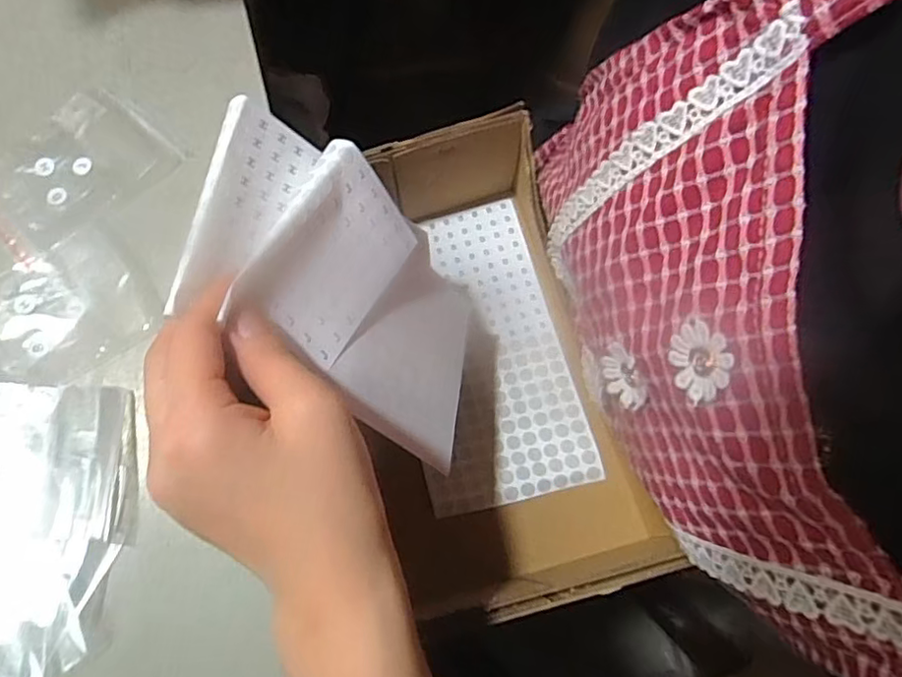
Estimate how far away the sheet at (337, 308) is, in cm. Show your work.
Edge pixels: (235, 99), (447, 472)
True size: about 22.3 cm
Apparent size = sqrt((447 - 235)^2 + (472 - 99)^2) = 429 px
Focal length: about 590 px
Distance from the camera = focal length * true size / apparent size = 590 * 22.3 / 429 = 30.7 cm
